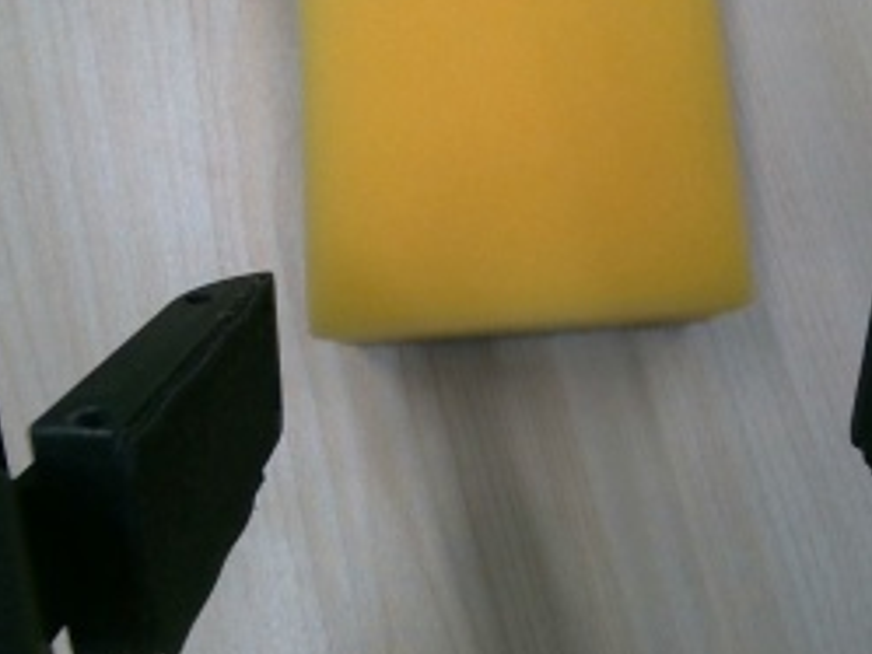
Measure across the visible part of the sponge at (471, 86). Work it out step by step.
Real span ≈ 7.0 cm
Opposite edges: (302, 92), (726, 79)
Span in pixels = sqrt((726 - 302)^2 + (92 - 79)^2) = 424 px
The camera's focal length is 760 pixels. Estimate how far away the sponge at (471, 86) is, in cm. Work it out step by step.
Depth = focal length * real span / span in pixels = 760 * 7.0 / 424 = 12.5 cm
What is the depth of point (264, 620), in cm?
14.3
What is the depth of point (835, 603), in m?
0.144
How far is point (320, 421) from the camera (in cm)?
14.9
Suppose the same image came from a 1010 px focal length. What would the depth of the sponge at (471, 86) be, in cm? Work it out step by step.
Depth = focal length * real span / span in pixels = 1010 * 7.0 / 424 = 16.7 cm
